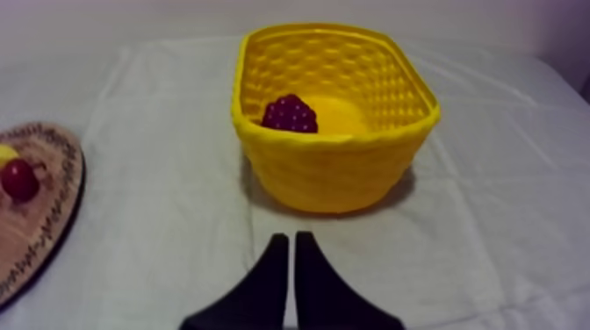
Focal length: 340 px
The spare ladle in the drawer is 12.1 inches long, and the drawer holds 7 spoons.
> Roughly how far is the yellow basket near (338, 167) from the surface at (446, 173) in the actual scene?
7 in
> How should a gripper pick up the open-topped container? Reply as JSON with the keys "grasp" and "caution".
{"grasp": "pinch one wall at the rim", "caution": "keep it level so the contents do not tip out"}
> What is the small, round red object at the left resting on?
A brown board or plate with a dark patterned rim
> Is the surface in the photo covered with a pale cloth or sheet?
Yes, it is
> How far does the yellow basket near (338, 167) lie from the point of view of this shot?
10 in
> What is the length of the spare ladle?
The spare ladle is 12.1 inches long.
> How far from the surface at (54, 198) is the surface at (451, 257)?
16 in
